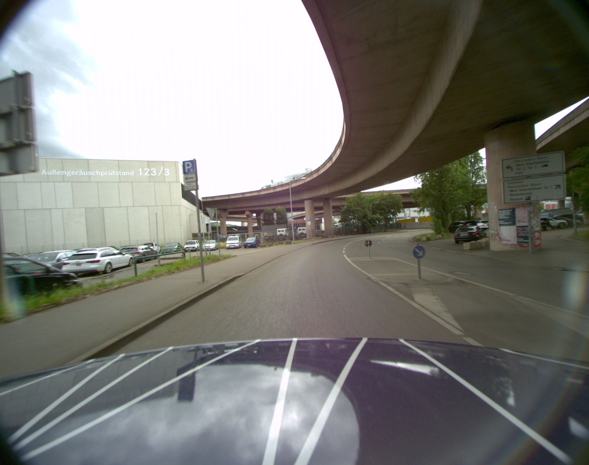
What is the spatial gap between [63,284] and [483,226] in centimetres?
5006

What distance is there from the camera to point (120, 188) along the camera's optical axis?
3620cm

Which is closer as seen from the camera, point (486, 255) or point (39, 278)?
point (39, 278)

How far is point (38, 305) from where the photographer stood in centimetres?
496

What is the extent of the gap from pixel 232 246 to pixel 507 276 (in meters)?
28.7

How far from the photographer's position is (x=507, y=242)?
11.4 m

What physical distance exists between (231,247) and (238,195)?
98.5 ft

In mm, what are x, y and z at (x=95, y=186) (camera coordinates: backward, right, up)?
(-35279, -34198, 8267)

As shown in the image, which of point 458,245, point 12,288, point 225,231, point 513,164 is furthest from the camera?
point 225,231

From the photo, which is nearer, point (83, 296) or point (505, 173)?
point (83, 296)

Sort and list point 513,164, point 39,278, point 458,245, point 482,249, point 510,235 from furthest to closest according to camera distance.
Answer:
point 458,245
point 482,249
point 510,235
point 513,164
point 39,278

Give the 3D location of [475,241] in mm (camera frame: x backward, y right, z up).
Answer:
(-16636, 14448, -501)

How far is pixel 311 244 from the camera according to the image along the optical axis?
2423 cm

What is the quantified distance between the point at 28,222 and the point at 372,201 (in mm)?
75016

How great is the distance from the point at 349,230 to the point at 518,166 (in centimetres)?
4912

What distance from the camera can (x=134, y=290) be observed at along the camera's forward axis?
6160mm

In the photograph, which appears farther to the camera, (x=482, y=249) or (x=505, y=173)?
(x=482, y=249)

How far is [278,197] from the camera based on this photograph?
5297cm

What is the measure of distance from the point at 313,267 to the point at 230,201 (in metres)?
59.5

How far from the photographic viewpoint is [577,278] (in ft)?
21.1

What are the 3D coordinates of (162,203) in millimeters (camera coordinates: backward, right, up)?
(-37844, -24391, 5735)

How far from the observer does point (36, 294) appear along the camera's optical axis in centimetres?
537

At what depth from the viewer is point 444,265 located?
9.33m
